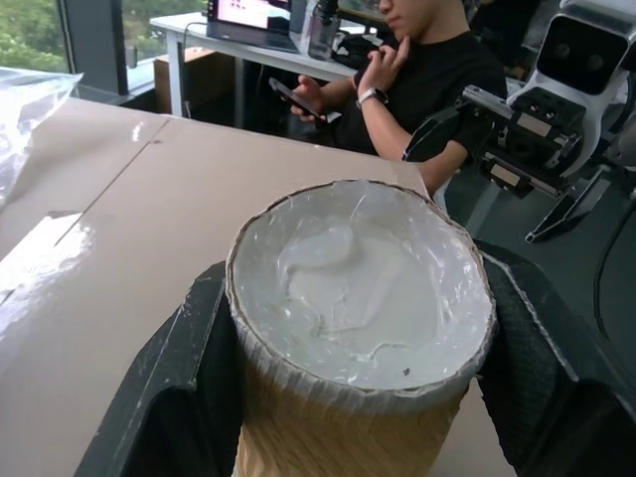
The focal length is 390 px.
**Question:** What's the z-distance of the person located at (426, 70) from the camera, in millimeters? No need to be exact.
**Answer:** 896 mm

